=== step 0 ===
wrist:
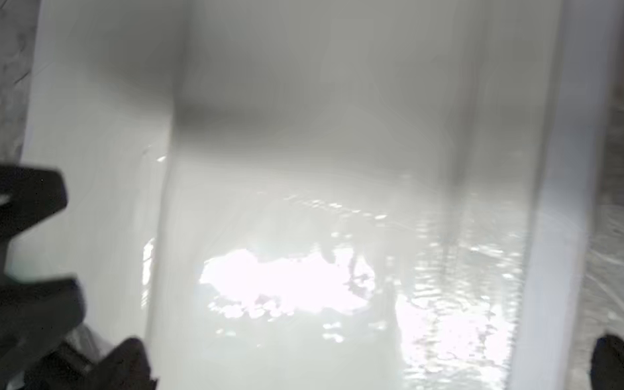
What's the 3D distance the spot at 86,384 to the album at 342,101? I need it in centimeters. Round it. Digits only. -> 15
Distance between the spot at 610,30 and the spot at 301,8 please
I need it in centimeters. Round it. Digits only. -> 14
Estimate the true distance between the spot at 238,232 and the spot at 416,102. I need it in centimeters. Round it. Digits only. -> 11
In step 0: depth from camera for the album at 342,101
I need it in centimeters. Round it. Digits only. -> 21
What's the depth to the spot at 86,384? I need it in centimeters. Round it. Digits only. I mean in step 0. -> 9
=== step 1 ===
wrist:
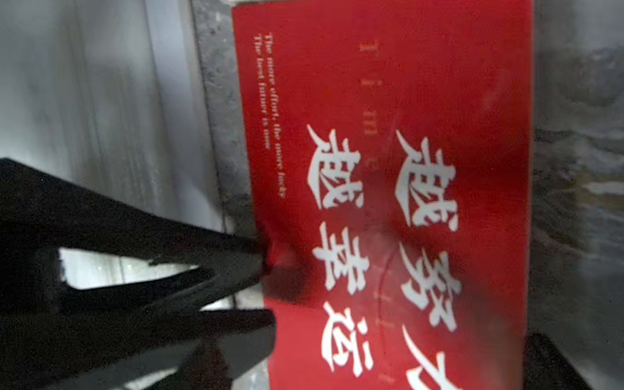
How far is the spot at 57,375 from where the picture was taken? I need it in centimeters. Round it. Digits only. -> 10
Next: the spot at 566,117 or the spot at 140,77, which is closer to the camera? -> spot at 566,117
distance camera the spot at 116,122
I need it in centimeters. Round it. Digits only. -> 18
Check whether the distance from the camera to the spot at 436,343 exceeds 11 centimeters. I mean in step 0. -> yep
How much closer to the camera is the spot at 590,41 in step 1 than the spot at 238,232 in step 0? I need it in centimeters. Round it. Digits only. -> 17
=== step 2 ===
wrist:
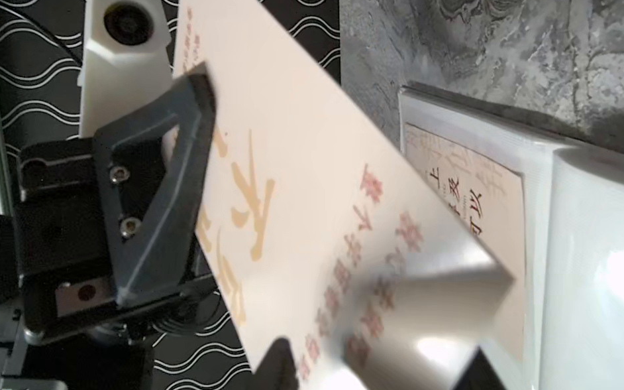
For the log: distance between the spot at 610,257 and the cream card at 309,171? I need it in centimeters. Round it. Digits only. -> 12
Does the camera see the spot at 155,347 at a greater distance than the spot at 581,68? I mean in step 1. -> yep
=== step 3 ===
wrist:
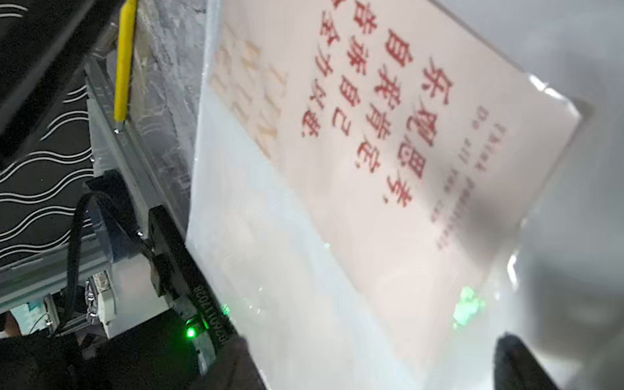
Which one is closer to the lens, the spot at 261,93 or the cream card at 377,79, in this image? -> cream card at 377,79
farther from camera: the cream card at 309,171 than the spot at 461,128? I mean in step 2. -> nope
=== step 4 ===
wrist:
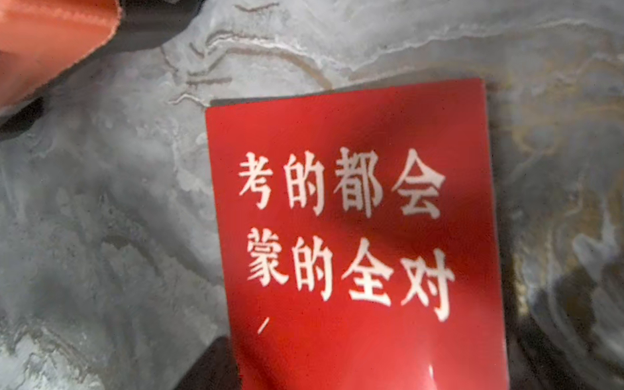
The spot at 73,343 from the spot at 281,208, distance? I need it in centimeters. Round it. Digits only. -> 15
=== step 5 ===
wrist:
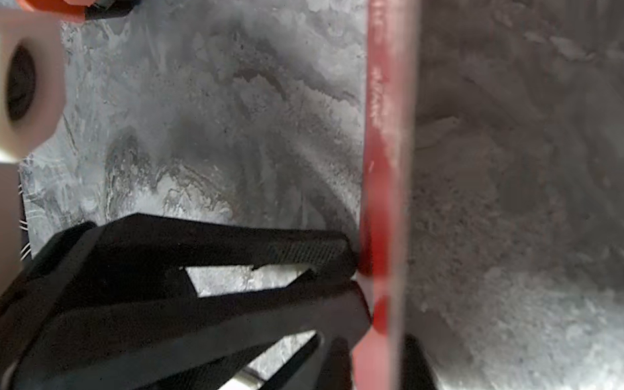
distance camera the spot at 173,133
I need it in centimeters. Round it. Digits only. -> 26
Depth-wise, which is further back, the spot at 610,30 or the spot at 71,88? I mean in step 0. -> spot at 71,88
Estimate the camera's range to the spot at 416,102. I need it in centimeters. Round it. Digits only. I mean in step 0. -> 19
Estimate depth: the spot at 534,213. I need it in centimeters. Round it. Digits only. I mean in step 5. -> 11
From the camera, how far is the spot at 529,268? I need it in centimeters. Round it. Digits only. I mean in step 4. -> 9
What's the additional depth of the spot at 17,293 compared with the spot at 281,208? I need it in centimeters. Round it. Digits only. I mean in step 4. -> 14
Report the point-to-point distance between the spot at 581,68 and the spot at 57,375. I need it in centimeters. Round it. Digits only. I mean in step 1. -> 12
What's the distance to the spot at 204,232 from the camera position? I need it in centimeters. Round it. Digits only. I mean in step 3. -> 27
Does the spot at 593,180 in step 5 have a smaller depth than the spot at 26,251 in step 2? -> yep
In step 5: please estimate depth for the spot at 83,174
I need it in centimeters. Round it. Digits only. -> 42
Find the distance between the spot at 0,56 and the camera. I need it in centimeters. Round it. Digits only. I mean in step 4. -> 14
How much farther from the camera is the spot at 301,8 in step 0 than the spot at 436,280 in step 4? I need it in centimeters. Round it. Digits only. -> 11
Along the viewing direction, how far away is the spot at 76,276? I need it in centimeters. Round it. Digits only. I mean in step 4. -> 23
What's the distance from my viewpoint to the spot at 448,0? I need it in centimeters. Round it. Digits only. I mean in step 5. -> 11
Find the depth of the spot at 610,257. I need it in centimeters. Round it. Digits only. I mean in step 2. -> 15
